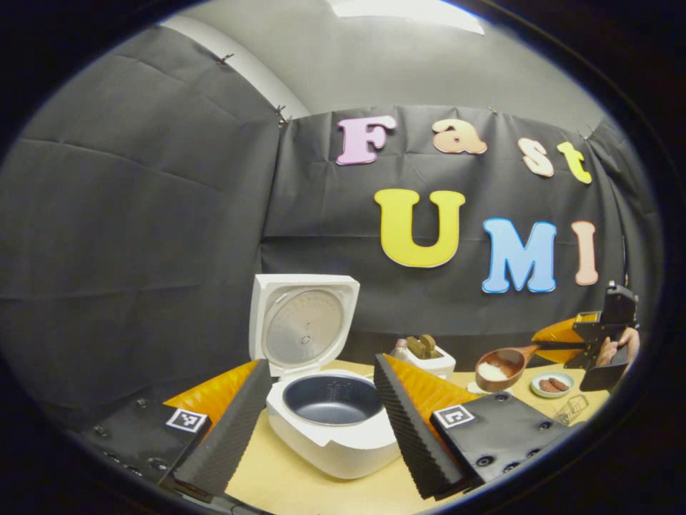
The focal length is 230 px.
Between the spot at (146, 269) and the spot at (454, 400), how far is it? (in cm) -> 73.5
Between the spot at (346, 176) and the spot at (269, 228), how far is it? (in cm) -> 45.3
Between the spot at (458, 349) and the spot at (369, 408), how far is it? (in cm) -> 49.0
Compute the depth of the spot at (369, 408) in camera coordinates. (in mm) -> 429
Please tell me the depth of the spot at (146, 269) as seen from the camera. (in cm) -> 47.7
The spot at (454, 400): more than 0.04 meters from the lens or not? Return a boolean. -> true
